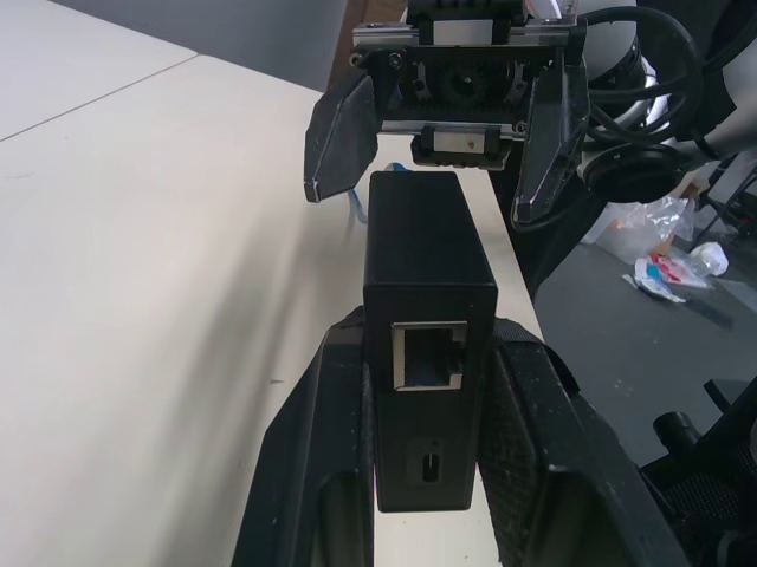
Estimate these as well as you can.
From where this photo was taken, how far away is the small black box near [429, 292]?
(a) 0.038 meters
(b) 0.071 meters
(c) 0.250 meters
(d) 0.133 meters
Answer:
b
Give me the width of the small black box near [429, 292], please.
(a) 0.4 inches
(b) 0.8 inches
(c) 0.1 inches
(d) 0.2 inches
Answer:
b
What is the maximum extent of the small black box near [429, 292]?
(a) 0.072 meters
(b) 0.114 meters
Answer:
a
